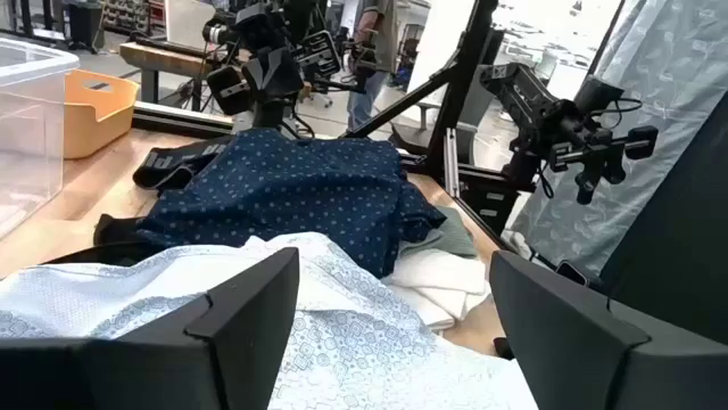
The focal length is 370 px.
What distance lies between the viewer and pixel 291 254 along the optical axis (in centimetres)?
10.1

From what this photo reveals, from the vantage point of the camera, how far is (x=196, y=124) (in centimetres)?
68.6

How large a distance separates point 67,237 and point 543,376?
0.405 metres

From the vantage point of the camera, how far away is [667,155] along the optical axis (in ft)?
6.644

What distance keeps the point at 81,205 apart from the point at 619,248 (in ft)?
8.463

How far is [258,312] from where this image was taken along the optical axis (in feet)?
0.241

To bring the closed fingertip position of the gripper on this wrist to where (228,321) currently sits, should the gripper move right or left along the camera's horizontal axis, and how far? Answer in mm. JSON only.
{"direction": "left", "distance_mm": 34}

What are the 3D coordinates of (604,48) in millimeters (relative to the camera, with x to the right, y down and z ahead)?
(1578, -1058, 2414)

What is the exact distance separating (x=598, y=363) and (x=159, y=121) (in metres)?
0.746

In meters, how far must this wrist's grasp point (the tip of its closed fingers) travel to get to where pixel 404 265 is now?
0.304

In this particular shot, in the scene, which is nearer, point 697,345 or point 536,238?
point 697,345

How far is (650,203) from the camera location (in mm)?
2059

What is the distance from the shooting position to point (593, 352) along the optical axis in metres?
0.066

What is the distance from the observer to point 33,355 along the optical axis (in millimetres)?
34

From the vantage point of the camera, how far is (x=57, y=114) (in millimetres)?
380

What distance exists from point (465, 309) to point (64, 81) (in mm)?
473

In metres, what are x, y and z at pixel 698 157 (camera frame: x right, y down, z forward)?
(1.671, -0.254, 1.830)

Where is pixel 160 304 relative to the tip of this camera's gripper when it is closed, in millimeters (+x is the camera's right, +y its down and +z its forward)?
(-127, 36, 99)

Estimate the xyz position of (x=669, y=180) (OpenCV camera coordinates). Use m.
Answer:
(1.638, -0.150, 1.968)

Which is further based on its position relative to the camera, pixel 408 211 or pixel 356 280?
pixel 408 211

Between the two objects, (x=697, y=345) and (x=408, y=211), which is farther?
(x=408, y=211)

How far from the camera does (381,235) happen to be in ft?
1.238

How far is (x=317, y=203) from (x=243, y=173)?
0.079 meters

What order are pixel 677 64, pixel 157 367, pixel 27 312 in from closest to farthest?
pixel 157 367 < pixel 27 312 < pixel 677 64

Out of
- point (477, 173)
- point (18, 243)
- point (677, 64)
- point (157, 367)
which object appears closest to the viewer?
point (157, 367)

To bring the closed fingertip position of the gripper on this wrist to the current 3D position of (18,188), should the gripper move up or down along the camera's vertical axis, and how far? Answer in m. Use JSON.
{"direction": "up", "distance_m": 0.038}

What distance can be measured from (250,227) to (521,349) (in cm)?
28.2
